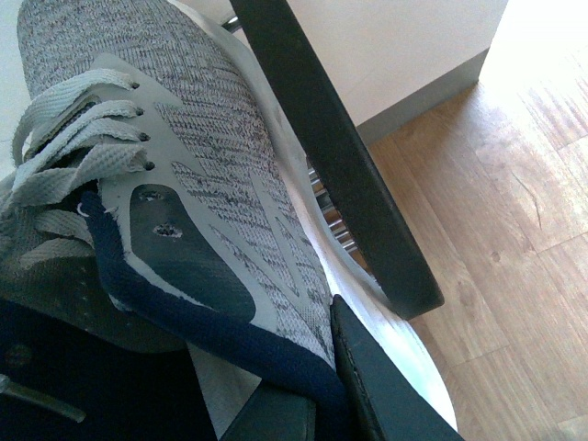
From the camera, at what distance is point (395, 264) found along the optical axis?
130 millimetres

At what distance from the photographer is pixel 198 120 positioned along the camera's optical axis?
0.351 ft

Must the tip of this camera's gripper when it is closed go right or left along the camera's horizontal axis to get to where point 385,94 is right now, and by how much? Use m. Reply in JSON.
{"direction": "right", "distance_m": 0.127}

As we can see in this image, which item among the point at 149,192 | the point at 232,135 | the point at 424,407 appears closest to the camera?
the point at 424,407

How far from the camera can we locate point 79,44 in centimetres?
12.7

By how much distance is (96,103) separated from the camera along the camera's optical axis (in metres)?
0.10

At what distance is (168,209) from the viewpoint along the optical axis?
82mm

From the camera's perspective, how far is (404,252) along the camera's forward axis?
0.13m

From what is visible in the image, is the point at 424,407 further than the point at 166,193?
No

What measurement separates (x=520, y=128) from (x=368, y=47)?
38.9cm

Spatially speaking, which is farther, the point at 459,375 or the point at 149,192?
the point at 459,375

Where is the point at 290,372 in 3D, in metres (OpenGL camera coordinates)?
(-0.001, -0.026, -0.065)

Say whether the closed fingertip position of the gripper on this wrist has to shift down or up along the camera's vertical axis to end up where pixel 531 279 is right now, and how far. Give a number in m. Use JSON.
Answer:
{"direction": "down", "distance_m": 0.070}

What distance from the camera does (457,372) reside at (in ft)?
2.07

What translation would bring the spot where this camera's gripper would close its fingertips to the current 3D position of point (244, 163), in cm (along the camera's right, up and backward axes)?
(-2.2, 4.1, -0.7)

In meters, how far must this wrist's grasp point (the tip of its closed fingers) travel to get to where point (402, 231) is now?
0.04

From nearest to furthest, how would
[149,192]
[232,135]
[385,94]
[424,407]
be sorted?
[424,407] → [149,192] → [232,135] → [385,94]

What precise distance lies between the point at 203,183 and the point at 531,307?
2.240 ft

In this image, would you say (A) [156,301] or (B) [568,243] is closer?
(A) [156,301]

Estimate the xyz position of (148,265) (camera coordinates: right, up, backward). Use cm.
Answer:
(-2.7, -0.8, -6.8)

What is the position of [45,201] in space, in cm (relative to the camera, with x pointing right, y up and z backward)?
(-6.4, 0.6, -9.3)

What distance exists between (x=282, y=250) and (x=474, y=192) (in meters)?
0.66

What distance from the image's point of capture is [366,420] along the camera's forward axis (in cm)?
6.3

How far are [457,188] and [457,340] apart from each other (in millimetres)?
270

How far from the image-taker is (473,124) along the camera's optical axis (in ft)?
2.19

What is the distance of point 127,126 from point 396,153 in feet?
2.18
